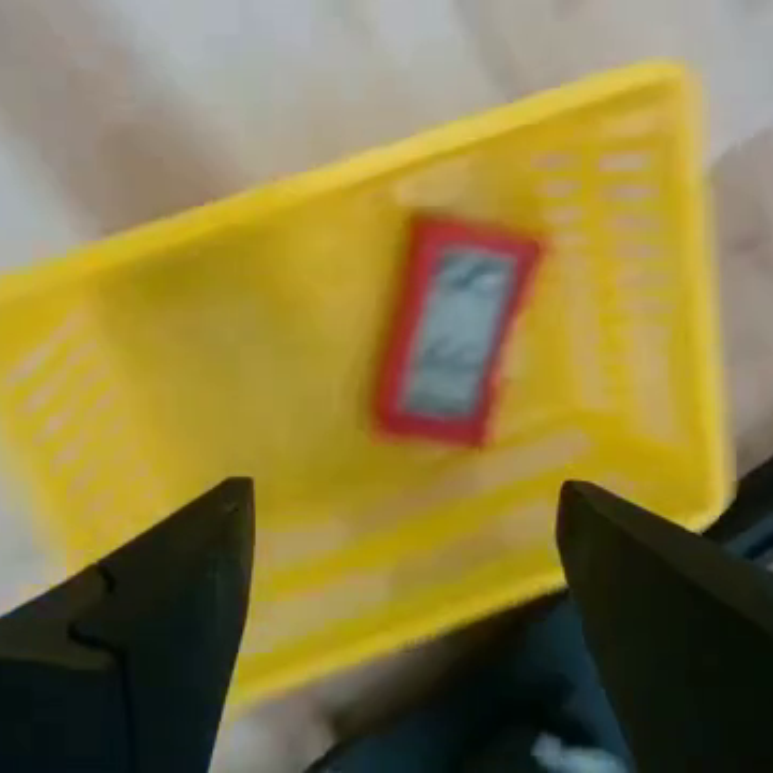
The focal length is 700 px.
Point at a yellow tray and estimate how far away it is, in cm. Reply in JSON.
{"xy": [166, 355], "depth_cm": 19.4}
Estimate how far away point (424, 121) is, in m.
0.19
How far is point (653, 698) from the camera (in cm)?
8.0
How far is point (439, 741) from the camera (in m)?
0.23
